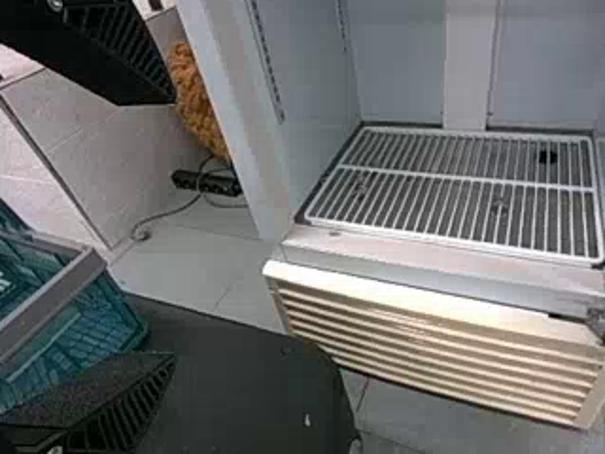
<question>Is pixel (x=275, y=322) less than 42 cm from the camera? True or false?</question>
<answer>False</answer>
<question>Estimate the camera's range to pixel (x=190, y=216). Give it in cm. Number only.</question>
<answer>137.0</answer>
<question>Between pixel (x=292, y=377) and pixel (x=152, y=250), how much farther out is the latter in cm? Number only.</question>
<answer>79.2</answer>
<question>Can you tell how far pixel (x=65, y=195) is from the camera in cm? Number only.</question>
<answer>116.0</answer>
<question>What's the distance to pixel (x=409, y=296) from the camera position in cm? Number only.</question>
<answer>61.8</answer>
